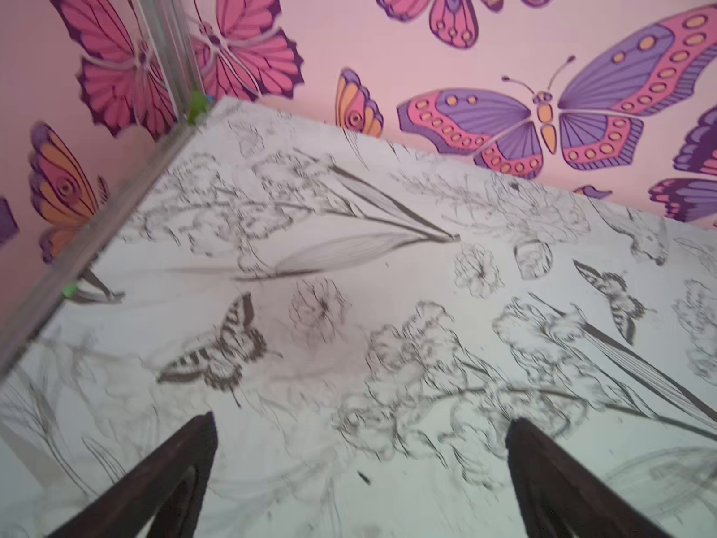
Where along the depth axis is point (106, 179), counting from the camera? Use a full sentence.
The scene depth at point (106, 179) is 13.7in.
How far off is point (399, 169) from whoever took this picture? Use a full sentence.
From where the picture was taken, point (399, 169) is about 15.3in away.
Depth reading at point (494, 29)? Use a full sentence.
The camera sees point (494, 29) at a depth of 12.4in.
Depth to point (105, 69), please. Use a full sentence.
The distance between the camera and point (105, 69) comes out to 12.4in.
